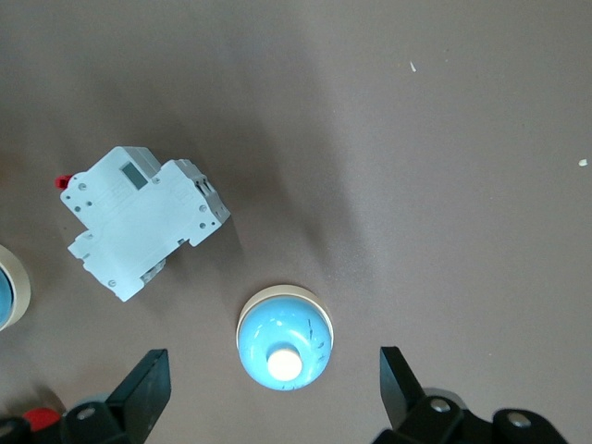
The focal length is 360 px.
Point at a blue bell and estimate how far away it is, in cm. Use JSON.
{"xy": [284, 335], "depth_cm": 20.8}
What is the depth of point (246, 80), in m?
0.212
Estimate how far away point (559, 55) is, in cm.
21.5
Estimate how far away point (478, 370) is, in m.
0.255
